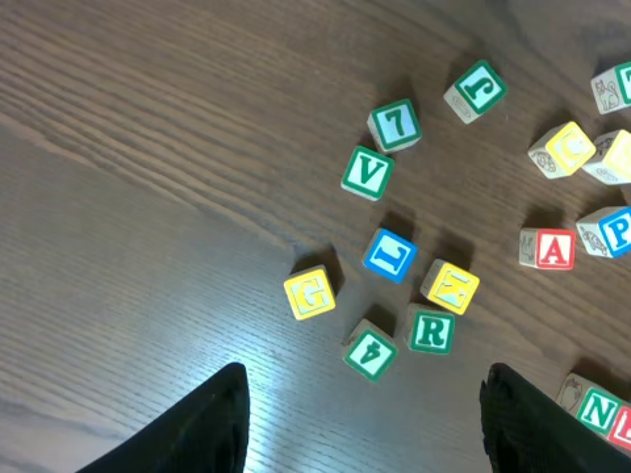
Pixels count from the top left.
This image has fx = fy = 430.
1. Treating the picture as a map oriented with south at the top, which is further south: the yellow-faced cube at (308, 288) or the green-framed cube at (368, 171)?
the green-framed cube
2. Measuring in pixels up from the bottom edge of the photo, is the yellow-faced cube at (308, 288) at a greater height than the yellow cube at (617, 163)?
no
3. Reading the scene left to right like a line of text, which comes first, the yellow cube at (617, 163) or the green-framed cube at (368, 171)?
the green-framed cube
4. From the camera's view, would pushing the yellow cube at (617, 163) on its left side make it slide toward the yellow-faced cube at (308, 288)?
no
